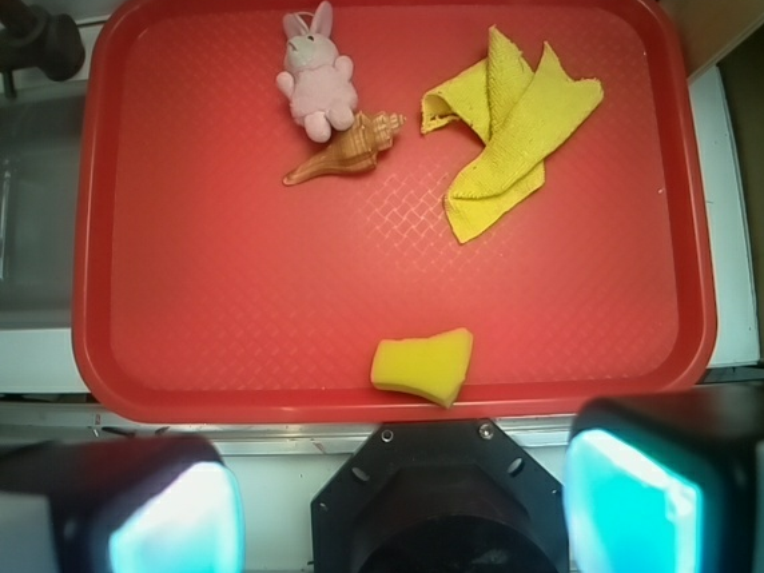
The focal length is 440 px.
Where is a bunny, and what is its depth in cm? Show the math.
Location: (315, 84)
Opposite edges: (279, 87), (351, 61)
Size in pixels = sqrt((351 - 279)^2 + (87 - 61)^2) = 77 px
Real size ≈ 4.7 cm
Distance = focal length * real size / size in pixels = 440 * 4.7 / 77 = 26.9 cm
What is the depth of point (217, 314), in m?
0.281
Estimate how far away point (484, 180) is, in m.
0.282
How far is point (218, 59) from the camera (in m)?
0.300
